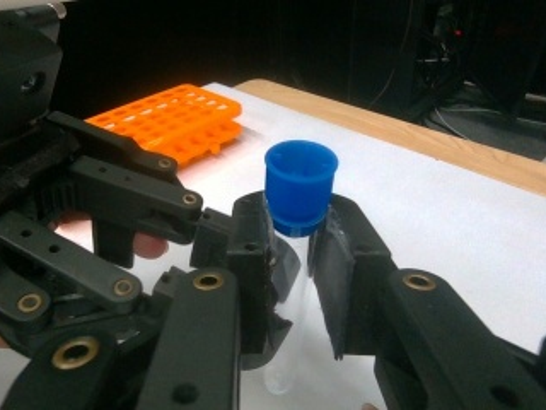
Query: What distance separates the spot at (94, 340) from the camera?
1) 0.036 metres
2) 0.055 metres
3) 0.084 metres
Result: 2
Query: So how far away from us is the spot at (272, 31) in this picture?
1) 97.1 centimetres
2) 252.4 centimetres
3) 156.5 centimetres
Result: 3
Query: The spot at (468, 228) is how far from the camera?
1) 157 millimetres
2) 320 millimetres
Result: 2
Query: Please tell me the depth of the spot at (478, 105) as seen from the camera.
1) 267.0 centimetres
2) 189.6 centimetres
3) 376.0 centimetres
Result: 2
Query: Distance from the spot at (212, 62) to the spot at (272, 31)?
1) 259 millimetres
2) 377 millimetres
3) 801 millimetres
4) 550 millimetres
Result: 2
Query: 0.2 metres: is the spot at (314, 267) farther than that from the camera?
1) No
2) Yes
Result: 1
